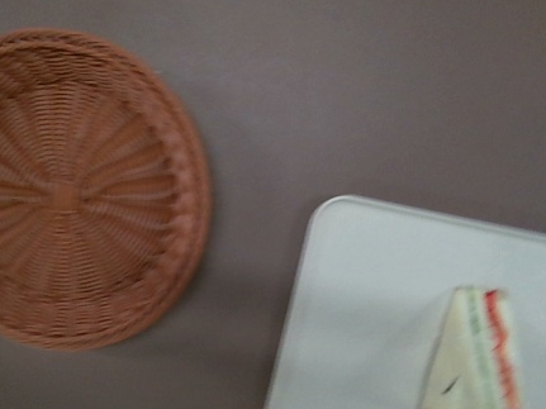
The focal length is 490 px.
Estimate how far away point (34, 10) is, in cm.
47.1
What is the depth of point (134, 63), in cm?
41.7
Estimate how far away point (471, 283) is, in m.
0.488
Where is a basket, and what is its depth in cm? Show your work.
Location: (58, 181)
Edges: (58, 31), (58, 347)
Apparent size = 347 − 31 = 316 px
Physical size ≈ 28.7 cm
Distance = focal length × physical size ÷ apparent size = 490 × 28.7 ÷ 316 = 44.5 cm
